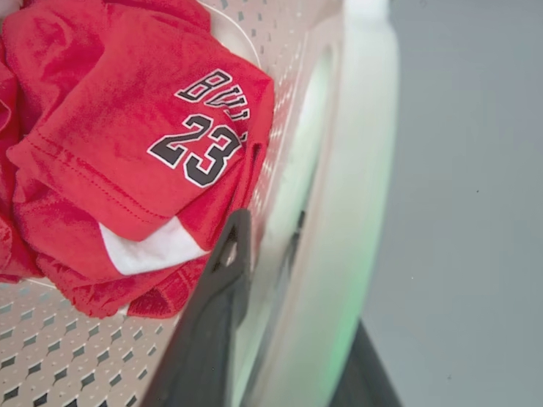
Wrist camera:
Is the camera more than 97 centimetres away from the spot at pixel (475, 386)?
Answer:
No.
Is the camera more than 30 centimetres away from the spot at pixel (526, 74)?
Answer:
Yes.
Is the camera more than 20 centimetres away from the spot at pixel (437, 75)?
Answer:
Yes.
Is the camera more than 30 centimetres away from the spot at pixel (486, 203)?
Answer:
Yes.
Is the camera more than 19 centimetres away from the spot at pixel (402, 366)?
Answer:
Yes.
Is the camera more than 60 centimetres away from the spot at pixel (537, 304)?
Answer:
No.
